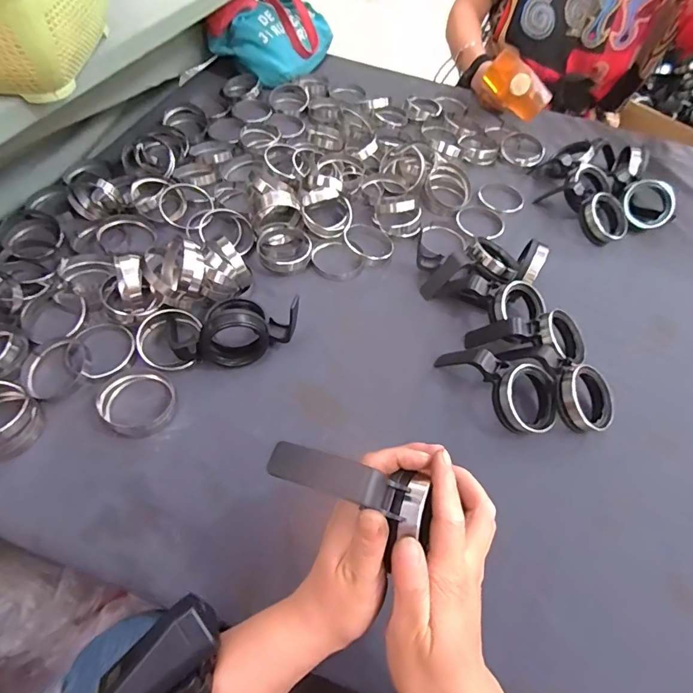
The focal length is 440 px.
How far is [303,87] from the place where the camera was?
32.56 inches

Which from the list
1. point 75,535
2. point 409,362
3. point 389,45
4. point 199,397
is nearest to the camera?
point 75,535

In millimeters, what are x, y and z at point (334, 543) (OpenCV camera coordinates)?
(-8, 122, 272)

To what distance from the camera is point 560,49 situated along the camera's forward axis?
884 mm

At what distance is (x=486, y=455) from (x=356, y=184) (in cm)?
43.2

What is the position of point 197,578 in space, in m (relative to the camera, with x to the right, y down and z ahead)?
(-0.135, 0.210, 0.398)

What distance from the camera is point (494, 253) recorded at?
590 millimetres

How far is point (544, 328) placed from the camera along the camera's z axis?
50.4 centimetres

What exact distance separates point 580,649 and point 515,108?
0.739m

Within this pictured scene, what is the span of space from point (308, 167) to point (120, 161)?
0.284 m

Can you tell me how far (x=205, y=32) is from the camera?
2.663 feet

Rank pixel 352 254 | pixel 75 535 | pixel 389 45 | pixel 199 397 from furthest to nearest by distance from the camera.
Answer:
1. pixel 389 45
2. pixel 352 254
3. pixel 199 397
4. pixel 75 535

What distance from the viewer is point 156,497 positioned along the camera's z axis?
41.6 centimetres

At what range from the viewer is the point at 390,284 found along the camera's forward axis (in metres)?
0.586

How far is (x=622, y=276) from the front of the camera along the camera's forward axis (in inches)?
25.10

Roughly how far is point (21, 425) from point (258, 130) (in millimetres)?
536

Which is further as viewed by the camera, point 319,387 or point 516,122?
point 516,122

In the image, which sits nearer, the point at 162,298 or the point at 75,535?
the point at 75,535

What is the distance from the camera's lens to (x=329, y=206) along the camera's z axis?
2.174 feet

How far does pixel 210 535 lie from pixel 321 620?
18.6 cm

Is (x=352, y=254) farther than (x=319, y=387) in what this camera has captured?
Yes

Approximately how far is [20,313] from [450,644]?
1.826ft

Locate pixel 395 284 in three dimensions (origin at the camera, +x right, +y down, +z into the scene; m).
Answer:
(0.065, -0.082, 0.587)
